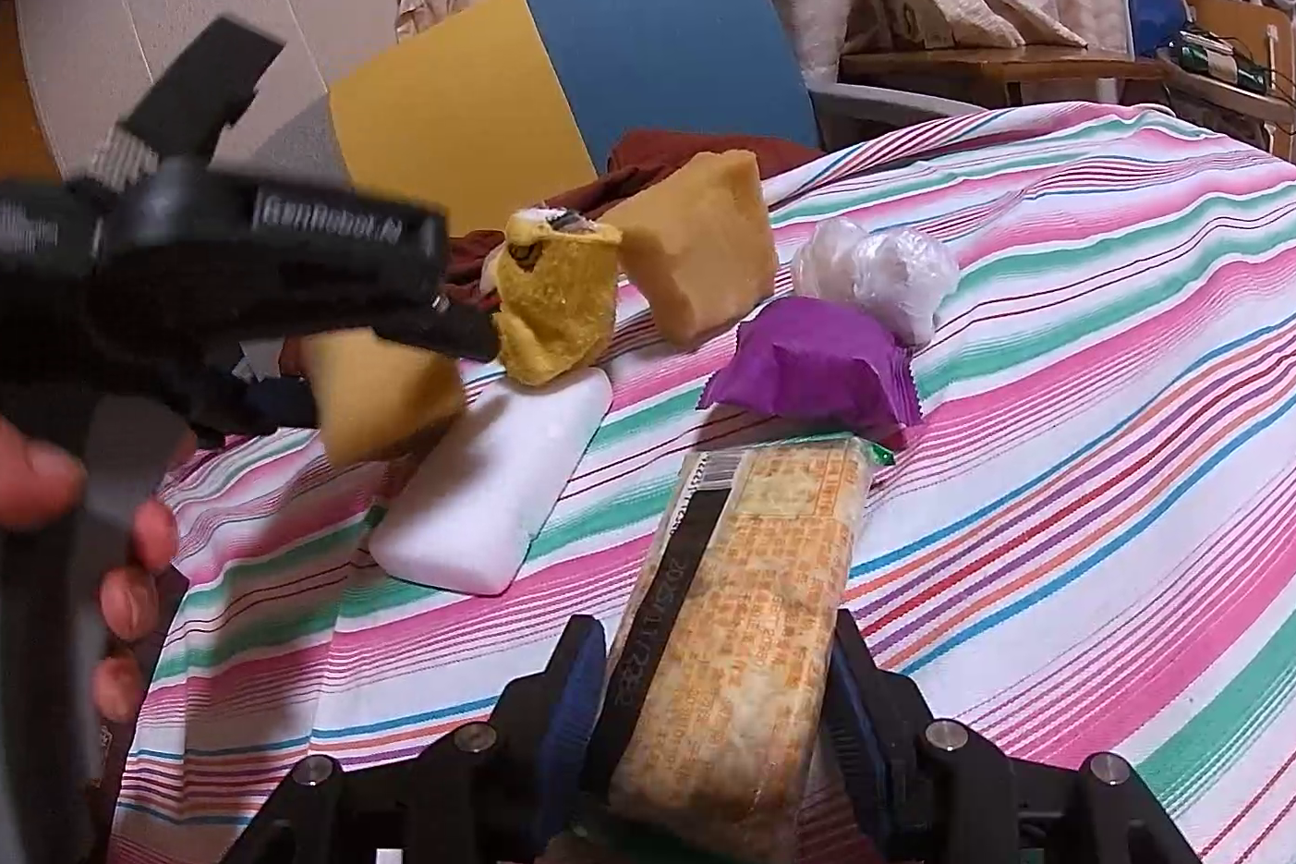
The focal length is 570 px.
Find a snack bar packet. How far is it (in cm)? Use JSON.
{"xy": [708, 722], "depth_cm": 9.3}
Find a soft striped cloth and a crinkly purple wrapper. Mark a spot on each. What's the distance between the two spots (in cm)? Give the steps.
Soft striped cloth: at (1155, 530), depth ≈ 10.6 cm
Crinkly purple wrapper: at (811, 359), depth ≈ 15.7 cm
Gap in the image plane ≈ 9.2 cm
Depth gap = 15.7 − 10.6 = 5.1 cm
Straight-line distance = √(gap in the image plane² + depth gap²) = √(9.2² + 5.1²) = 10.5 cm
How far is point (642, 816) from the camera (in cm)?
8.4
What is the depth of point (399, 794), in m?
0.066
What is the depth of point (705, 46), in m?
0.700
